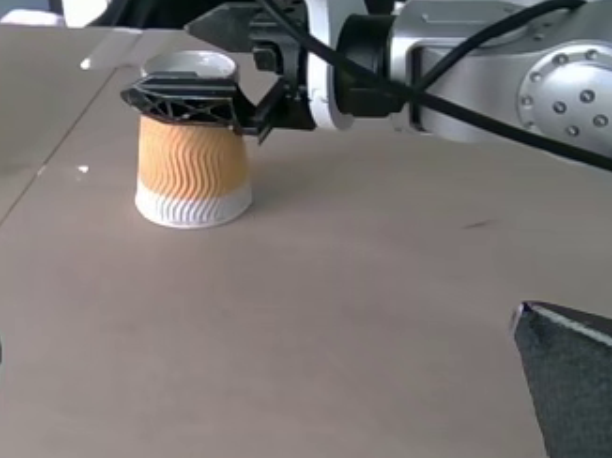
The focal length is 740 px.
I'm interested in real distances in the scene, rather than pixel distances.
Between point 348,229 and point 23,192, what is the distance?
0.20 metres

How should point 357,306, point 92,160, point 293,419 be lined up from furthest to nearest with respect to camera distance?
point 92,160, point 357,306, point 293,419

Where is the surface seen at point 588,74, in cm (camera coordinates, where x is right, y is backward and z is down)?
(10.8, -31.4, -5.9)

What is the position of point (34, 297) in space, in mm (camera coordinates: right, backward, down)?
(-140, -370, 35)

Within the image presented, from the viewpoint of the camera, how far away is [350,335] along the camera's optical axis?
0.36 m

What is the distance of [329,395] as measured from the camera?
1.072 feet

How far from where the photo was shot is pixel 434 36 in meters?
0.34

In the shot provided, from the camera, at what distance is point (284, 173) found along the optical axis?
0.48 meters

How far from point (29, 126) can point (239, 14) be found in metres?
0.23

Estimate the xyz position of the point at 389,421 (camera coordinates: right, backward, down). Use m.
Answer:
(0.035, -0.317, 0.082)

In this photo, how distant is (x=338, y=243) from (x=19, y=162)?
0.734 ft

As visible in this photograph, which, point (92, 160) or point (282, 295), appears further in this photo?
point (92, 160)

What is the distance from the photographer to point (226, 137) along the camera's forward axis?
0.41 m

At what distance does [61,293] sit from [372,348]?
16.1cm

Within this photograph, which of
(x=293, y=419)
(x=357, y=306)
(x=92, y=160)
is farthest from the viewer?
(x=92, y=160)

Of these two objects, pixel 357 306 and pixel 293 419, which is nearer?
pixel 293 419

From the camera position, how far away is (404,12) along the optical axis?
0.35 meters

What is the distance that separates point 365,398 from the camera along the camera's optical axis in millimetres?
327

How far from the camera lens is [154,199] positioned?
0.42m

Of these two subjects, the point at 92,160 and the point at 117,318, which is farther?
the point at 92,160

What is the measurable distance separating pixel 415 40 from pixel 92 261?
19.8 cm

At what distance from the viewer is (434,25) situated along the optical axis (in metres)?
0.34

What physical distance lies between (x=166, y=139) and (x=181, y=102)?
0.085 feet
